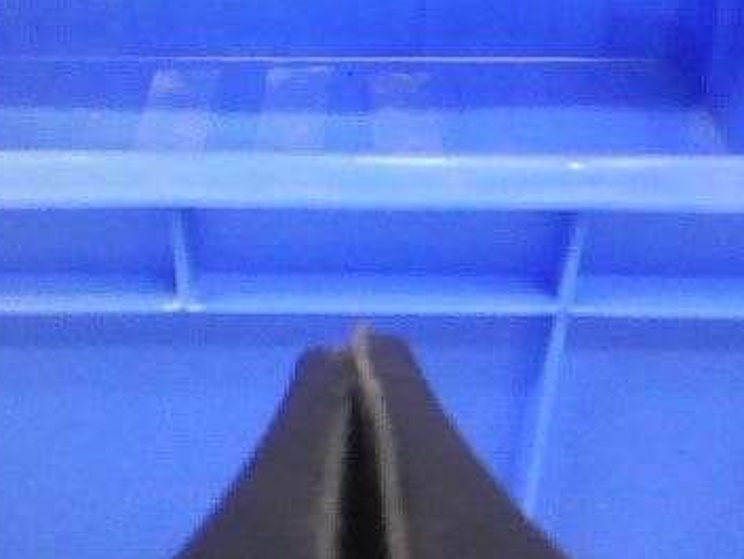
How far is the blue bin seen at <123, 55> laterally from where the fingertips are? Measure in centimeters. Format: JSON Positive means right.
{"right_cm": -10.0}
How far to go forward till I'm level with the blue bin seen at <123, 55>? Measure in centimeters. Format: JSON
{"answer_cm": 36.4}
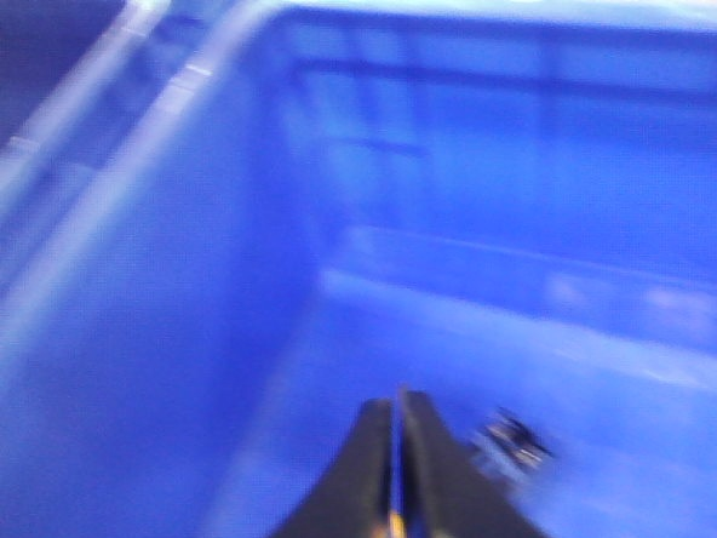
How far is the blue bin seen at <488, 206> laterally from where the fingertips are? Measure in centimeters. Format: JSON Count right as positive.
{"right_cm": 5.5}
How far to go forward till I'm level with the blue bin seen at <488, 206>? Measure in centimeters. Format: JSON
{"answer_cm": 21.6}
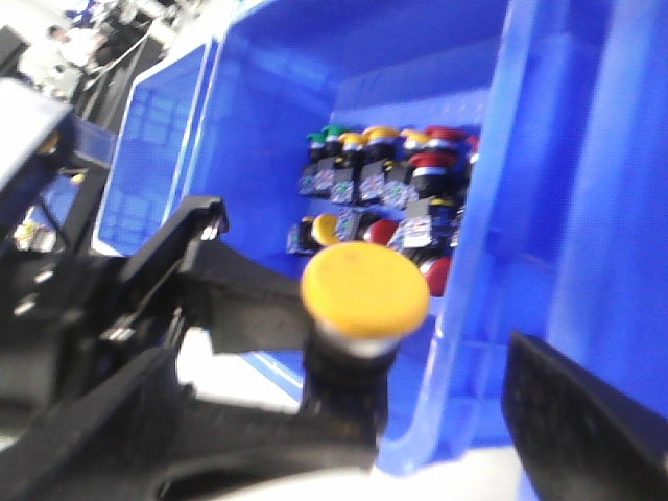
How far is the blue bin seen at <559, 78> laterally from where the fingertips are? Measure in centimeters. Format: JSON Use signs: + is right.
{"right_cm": 10.0}
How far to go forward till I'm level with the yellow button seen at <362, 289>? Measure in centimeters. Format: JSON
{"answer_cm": 2.9}
